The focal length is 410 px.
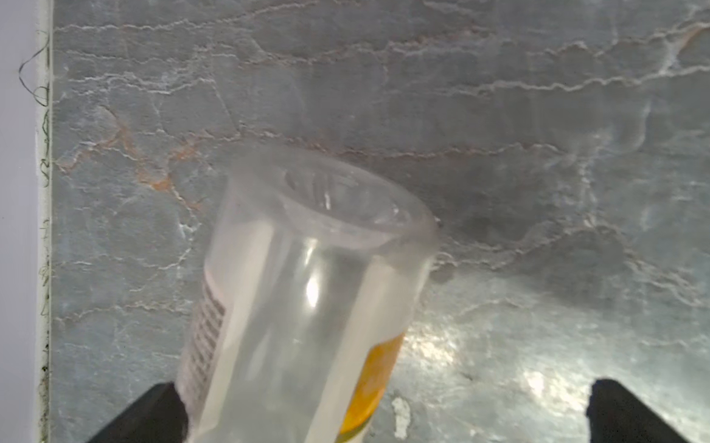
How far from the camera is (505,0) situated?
0.112 meters

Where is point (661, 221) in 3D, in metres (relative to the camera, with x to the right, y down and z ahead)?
(0.087, 0.000, 0.113)

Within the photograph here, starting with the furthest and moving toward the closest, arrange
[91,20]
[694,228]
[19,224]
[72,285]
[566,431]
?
[19,224] > [72,285] > [91,20] > [566,431] > [694,228]

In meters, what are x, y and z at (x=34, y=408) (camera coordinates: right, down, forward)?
(-0.169, 0.091, 0.238)

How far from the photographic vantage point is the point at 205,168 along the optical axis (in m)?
0.158

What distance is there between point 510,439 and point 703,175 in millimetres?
98

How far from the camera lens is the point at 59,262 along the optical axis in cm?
19.5

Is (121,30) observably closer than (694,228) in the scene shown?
No

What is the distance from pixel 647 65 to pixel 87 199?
210 mm

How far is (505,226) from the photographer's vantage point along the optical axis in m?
0.127

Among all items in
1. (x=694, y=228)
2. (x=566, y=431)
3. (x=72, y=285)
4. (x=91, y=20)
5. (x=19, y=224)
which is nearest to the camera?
(x=694, y=228)

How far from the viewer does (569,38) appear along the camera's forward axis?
10.9 centimetres

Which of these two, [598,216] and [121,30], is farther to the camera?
[121,30]

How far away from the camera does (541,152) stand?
0.119 m

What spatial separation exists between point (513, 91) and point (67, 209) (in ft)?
0.618

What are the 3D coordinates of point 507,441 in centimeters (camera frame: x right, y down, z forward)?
(5.2, 6.9, 14.4)

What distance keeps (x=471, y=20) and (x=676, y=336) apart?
0.106m

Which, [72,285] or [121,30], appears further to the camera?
[72,285]

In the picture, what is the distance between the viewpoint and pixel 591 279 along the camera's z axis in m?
0.123

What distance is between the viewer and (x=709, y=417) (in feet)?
0.399

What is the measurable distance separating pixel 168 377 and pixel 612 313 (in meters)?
0.174

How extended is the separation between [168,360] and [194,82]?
110 millimetres

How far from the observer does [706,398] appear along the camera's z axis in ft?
0.396
